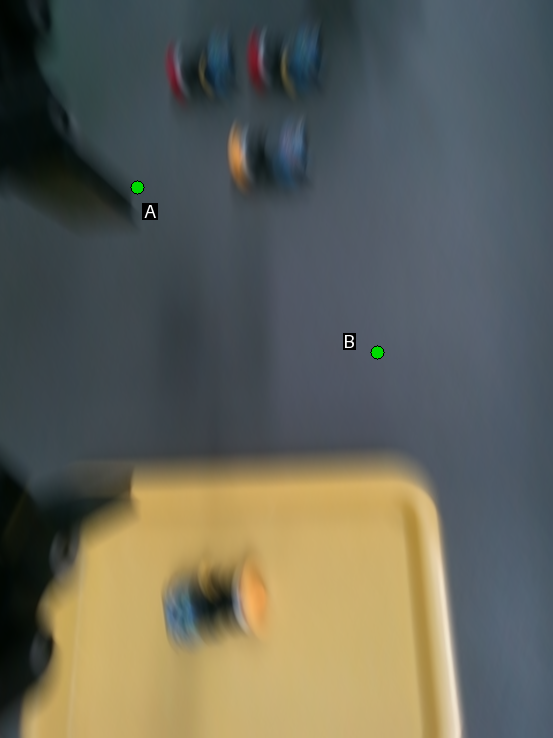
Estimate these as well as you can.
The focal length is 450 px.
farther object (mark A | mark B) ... Mark A
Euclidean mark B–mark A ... 13.3 in
